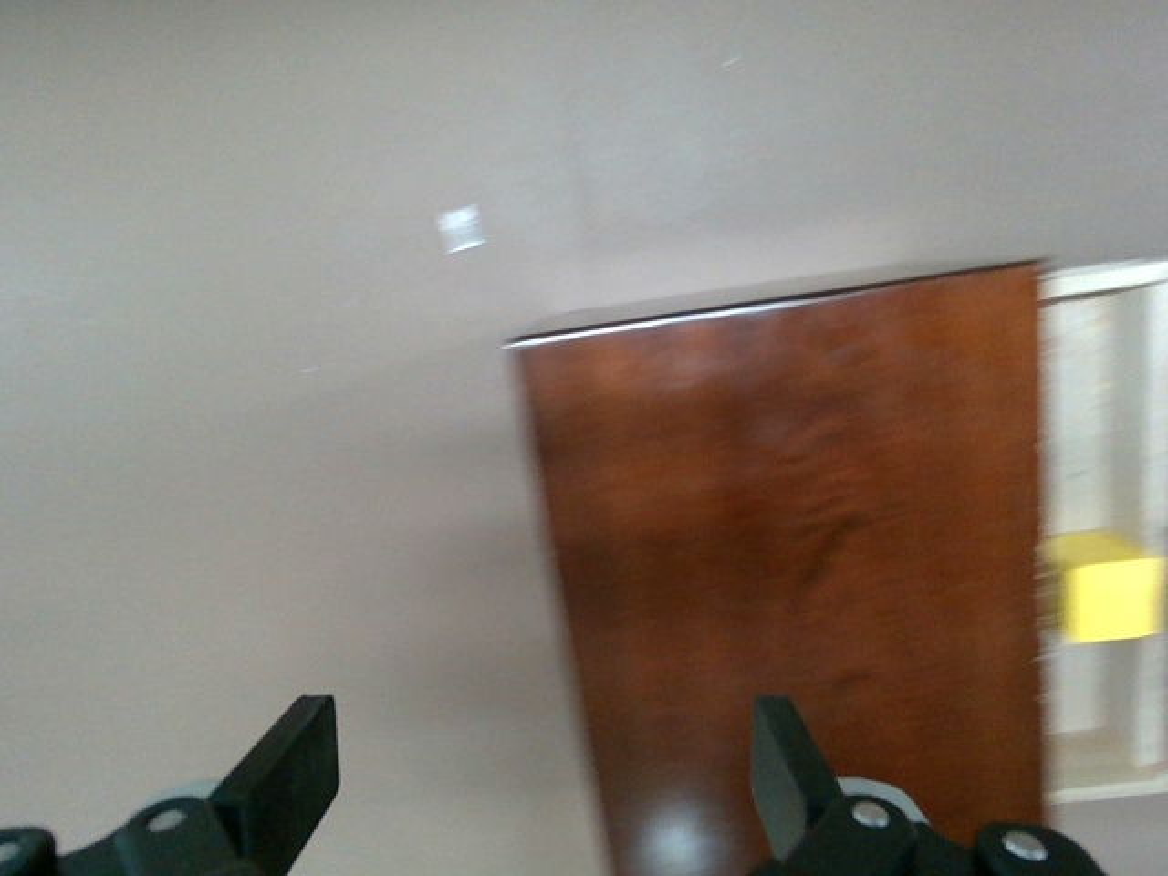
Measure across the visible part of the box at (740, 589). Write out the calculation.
Actual size ≈ 24.5 cm
Edge pixels: (563, 615), (1037, 546)
Apparent size = √((1037 − 563)² + (615 − 546)²) = 479 px
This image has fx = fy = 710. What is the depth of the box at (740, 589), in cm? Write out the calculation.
Depth = focal length × actual size ÷ apparent size = 710 × 24.5 ÷ 479 = 36.3 cm
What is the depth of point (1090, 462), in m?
0.552
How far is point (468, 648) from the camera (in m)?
0.620
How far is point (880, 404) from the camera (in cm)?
34.3
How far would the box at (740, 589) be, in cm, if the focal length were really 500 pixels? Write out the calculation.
Depth = focal length × actual size ÷ apparent size = 500 × 24.5 ÷ 479 = 25.6 cm
